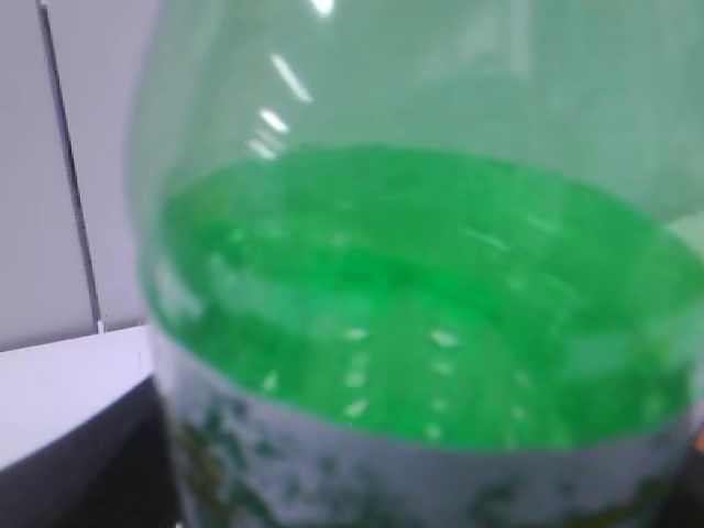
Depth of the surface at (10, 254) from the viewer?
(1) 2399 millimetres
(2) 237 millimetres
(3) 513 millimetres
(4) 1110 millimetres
2
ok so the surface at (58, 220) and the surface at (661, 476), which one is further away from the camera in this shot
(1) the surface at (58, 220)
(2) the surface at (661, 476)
1
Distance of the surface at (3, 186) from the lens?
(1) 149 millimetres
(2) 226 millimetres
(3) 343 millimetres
2
